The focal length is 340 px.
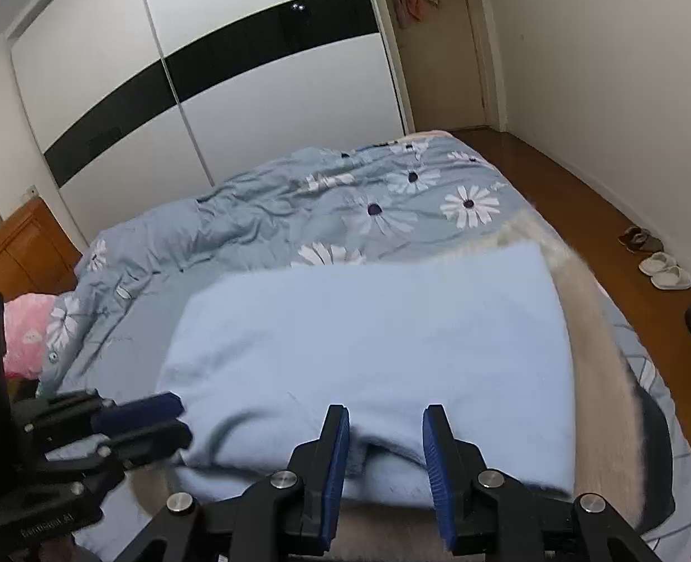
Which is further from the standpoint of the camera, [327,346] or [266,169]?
[266,169]

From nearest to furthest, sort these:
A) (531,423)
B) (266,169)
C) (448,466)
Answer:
(448,466) < (531,423) < (266,169)

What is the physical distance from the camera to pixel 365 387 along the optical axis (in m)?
0.15

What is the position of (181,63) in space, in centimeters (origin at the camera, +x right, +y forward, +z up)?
(-83.8, 132.3, 110.5)

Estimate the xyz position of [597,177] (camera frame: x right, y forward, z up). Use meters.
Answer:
(1.471, 1.586, 0.686)

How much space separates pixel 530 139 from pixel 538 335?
2.91 metres

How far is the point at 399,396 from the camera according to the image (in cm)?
14.4

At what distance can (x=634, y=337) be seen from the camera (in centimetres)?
37.0

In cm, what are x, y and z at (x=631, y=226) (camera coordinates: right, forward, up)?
(145.2, 130.5, 34.5)

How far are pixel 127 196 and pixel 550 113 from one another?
2782 millimetres

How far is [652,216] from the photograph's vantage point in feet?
3.81

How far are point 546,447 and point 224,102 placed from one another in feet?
5.95

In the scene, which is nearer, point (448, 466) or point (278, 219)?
point (448, 466)

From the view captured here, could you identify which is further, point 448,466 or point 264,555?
point 448,466

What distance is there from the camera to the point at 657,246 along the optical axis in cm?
111.4

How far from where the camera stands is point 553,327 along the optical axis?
0.14 m

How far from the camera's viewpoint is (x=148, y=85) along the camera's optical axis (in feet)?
4.46

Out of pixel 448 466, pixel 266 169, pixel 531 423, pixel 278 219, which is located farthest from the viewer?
pixel 266 169

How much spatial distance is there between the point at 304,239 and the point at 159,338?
433mm

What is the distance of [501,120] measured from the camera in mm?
2739

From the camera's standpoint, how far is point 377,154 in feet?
3.69

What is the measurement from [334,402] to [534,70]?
269.6 centimetres

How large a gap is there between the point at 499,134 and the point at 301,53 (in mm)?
2139
